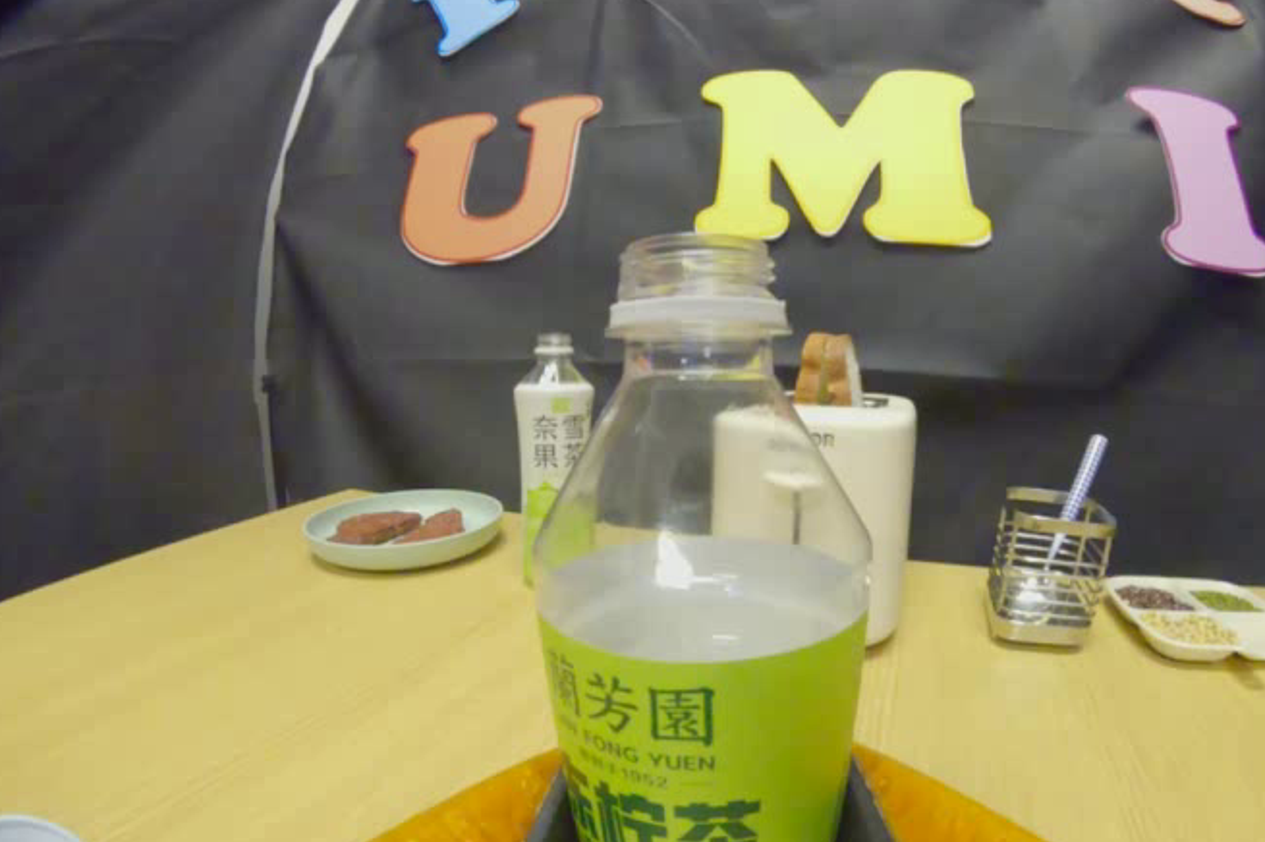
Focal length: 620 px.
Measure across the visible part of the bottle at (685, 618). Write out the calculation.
Physical size ≈ 5.5 cm
Edges: (539, 618), (866, 618)
Size in pixels = 866 − 539 = 327 px
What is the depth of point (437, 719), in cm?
29.1
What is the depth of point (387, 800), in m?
0.219
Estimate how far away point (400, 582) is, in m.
0.496
